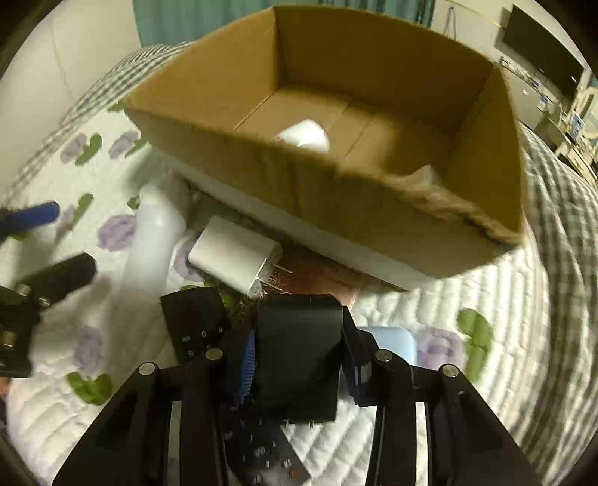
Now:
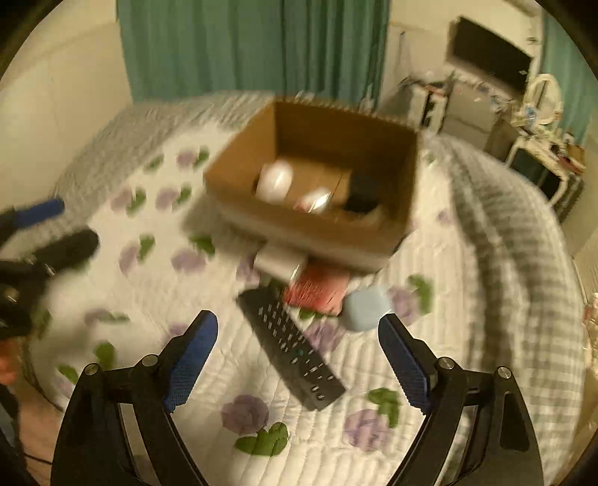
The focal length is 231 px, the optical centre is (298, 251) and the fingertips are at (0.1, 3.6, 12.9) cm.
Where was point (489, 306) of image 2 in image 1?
[551, 378]
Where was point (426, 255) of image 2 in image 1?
[492, 274]
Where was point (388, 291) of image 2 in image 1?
[420, 332]
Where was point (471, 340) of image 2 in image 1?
[516, 427]
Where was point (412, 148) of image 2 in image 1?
[490, 84]
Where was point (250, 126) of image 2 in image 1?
[227, 32]
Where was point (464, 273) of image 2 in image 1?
[537, 319]
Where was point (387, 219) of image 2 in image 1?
[439, 190]
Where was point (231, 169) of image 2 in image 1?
[186, 94]
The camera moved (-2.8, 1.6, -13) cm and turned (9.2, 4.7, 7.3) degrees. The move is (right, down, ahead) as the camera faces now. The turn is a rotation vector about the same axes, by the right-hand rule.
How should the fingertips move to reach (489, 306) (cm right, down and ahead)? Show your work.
Same point in image 1: (551, 378)
Lens distortion: too large to triangulate
Depth ≈ 20.1 cm
Right of the camera ≈ 22.9 cm
Down from the camera ≈ 6.7 cm
From the fingertips = (right, down, depth) - fingertips = (22.9, 6.7, 20.1) - (0.1, 3.6, 12.9) = (22.8, 3.1, 7.2) cm
Between the fingers? no
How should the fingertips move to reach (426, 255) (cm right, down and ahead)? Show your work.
Same point in image 1: (492, 274)
Lens distortion: too large to triangulate
Depth ≈ 26.3 cm
Right of the camera ≈ 16.3 cm
Down from the camera ≈ 0.5 cm
From the fingertips = (right, down, depth) - fingertips = (16.3, 0.5, 26.3) - (0.1, 3.6, 12.9) = (16.2, -3.1, 13.4) cm
Between the fingers? no
